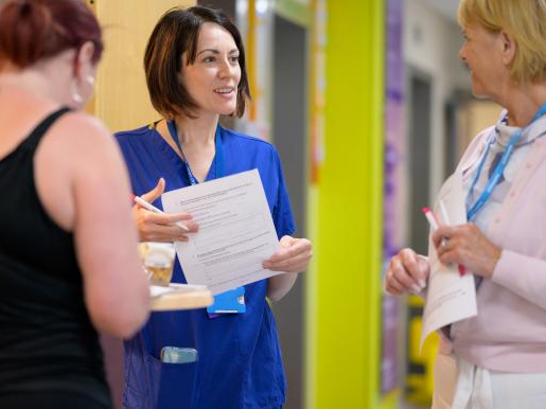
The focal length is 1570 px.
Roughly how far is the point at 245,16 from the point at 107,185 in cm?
504

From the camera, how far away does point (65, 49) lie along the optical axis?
2490 millimetres

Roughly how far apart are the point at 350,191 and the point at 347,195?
4cm

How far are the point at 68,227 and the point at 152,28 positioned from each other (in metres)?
2.00

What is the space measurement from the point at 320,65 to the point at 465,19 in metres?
7.06

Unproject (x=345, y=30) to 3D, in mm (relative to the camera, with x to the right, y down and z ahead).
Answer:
(486, -1175, 10539)

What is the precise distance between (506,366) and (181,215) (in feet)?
2.49

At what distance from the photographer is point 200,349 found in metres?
3.71

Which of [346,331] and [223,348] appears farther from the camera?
[346,331]

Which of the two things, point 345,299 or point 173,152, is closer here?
point 173,152

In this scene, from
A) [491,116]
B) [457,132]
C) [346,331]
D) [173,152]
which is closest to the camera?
[173,152]

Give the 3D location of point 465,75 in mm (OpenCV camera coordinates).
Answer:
(1875, -1252, 15203)

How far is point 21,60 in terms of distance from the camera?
97.5 inches

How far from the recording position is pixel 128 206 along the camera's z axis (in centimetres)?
242

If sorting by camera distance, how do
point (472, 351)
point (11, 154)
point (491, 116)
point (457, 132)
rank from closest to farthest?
point (11, 154)
point (472, 351)
point (457, 132)
point (491, 116)

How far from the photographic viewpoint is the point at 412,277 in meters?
3.23

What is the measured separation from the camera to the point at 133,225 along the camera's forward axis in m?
2.42

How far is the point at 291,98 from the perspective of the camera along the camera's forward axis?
9.67 m

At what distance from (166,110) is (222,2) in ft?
3.16

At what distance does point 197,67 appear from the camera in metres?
3.73

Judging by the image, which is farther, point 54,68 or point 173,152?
point 173,152

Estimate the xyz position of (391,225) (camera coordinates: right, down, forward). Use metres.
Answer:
(0.86, 0.15, 11.28)

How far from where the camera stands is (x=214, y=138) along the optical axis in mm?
3860
